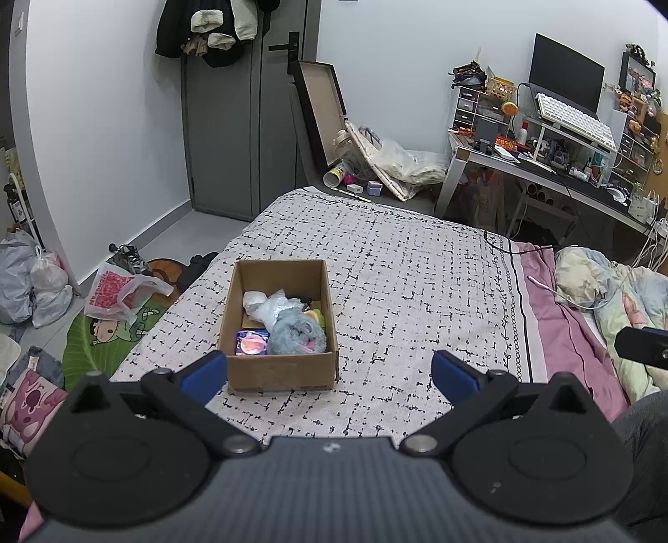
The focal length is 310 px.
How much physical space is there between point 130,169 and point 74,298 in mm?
667

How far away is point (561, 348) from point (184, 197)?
6.254 feet

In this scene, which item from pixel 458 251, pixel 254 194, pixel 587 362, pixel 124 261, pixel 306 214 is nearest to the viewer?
pixel 587 362

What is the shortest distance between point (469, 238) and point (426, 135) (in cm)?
62.3

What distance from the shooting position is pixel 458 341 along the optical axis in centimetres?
49.6

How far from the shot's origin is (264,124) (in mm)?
1348

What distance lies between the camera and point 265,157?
1.454 metres

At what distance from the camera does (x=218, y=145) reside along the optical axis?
1486 mm

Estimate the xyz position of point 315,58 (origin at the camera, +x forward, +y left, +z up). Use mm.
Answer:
(1092, 64, 944)

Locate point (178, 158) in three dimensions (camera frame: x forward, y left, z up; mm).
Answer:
(1525, 862, 680)

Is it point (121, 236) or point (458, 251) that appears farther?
point (121, 236)

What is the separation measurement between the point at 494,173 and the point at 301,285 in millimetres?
921

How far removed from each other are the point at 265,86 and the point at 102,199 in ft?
3.021

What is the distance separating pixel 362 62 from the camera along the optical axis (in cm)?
105.6

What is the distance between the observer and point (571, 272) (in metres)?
0.616

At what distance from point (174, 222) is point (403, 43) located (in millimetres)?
1502

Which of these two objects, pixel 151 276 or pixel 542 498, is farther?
pixel 151 276

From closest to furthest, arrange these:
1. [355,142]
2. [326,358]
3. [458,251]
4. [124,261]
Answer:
[326,358], [458,251], [355,142], [124,261]

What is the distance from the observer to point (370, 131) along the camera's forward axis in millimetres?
1054

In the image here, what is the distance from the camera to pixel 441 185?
3.328 feet

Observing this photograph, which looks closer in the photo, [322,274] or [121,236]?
[322,274]

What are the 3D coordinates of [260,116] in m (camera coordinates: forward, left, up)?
(1.326, 0.337, 0.781)

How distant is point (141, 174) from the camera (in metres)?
1.294
